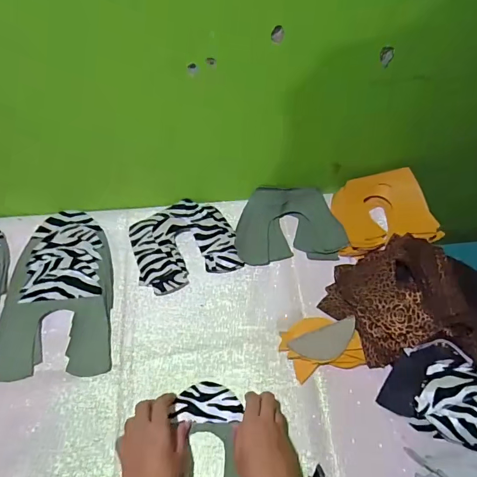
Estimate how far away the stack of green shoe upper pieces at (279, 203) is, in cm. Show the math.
Endpoints: (235, 236), (347, 236)
True span ≈ 19.1 cm
Span in the image = 347 - 235 = 112 px
Focal length ≈ 400 px
Depth = focal length × true span / span in the image = 400 × 19.1 / 112 = 68.2 cm
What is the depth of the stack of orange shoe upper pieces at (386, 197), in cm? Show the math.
Endpoints: (339, 254), (444, 233)
True span ≈ 18.5 cm
Span in the image = √((444 - 339)² + (254 - 233)²) = 107 px
Depth = focal length × true span / span in the image = 400 × 18.5 / 107 = 69.2 cm
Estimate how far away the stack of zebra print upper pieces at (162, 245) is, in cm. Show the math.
Endpoints: (135, 261), (232, 227)
True span ≈ 16.8 cm
Span in the image = √((232 - 135)² + (261 - 227)²) = 103 px
Depth = focal length × true span / span in the image = 400 × 16.8 / 103 = 65.2 cm
